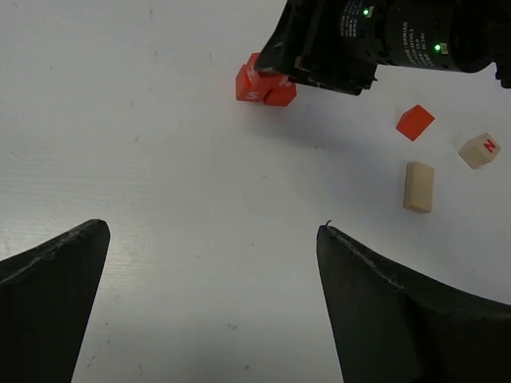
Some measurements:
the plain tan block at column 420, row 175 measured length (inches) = 2.4
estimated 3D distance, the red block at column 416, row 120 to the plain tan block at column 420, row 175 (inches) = 2.8
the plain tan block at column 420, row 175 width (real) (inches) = 1.3
